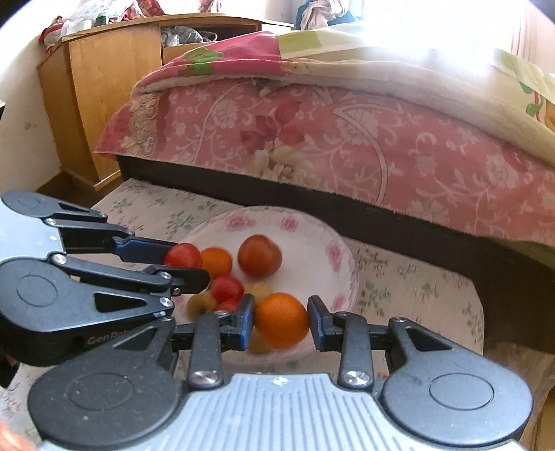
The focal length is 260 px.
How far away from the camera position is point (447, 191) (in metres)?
0.218

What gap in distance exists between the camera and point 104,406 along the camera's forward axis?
3.4 cm

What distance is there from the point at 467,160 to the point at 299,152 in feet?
0.597

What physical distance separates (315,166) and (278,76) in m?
0.110

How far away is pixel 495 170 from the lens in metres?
0.187

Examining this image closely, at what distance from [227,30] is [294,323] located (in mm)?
1359

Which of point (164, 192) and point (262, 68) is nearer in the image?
point (262, 68)

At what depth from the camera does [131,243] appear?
0.512 ft

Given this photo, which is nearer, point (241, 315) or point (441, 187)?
point (241, 315)

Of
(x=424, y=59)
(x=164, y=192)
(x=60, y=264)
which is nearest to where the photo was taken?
(x=60, y=264)

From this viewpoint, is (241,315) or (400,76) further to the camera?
(400,76)

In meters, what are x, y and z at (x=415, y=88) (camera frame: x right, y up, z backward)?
(0.136, 0.153, -0.199)

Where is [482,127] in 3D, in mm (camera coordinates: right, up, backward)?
(211, 118, -186)

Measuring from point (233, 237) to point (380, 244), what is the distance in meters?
0.168

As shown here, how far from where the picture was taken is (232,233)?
0.957 ft

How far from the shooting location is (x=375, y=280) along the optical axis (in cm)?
25.8

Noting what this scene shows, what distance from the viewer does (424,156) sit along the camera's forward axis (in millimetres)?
219

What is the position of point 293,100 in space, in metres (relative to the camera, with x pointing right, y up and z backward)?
(0.016, 0.156, -0.257)

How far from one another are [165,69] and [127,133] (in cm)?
13.7

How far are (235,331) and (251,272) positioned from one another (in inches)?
5.86

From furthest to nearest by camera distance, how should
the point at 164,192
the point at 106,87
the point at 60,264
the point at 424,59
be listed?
the point at 106,87, the point at 164,192, the point at 424,59, the point at 60,264

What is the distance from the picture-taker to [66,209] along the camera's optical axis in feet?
0.439

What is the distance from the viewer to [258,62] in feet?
0.744
